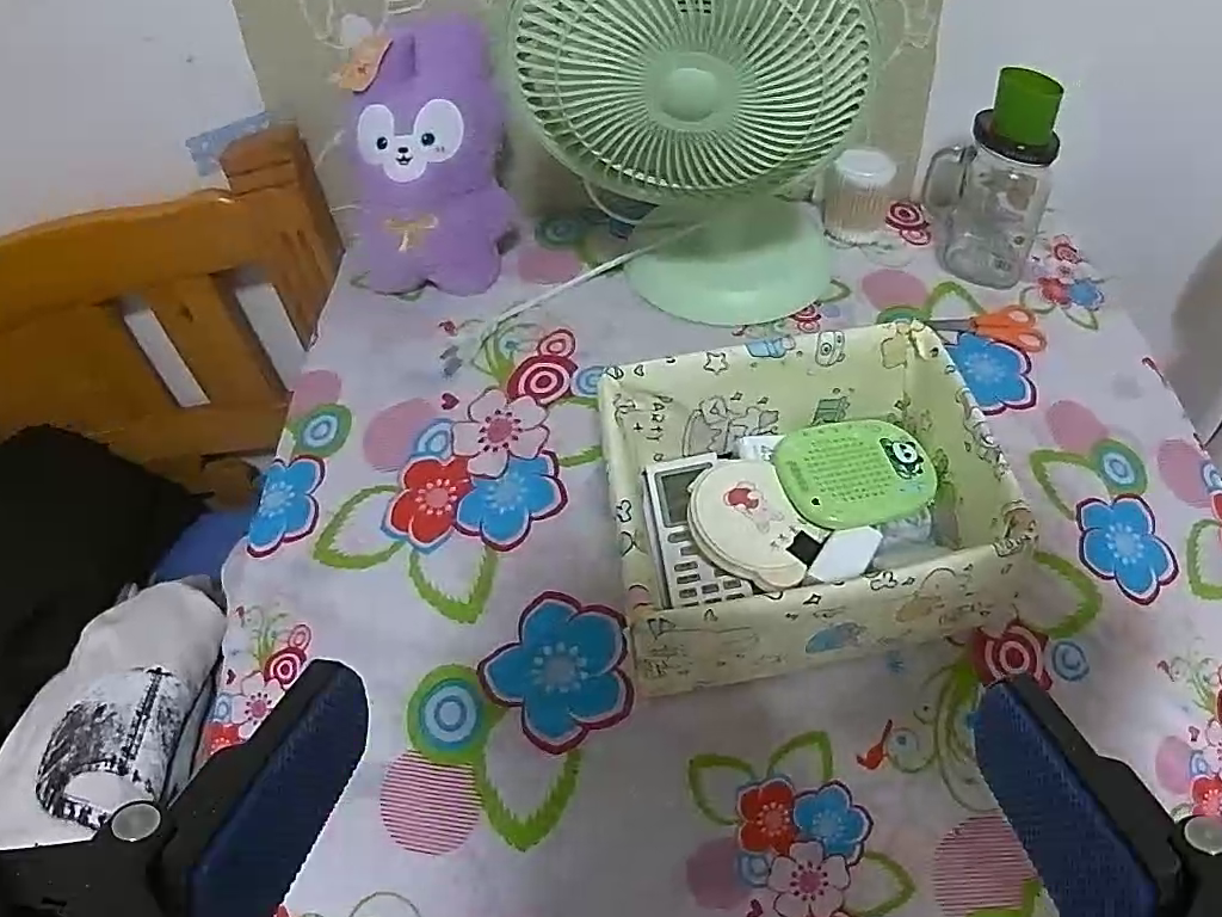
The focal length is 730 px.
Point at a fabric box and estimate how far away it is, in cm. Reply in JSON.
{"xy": [668, 407], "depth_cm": 41.7}
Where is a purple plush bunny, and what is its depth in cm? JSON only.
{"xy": [430, 117], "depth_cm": 50.0}
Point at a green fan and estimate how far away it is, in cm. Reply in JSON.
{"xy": [689, 41], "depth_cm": 34.1}
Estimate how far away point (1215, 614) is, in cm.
38.4
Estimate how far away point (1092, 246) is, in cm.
73.0
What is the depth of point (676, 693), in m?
0.38
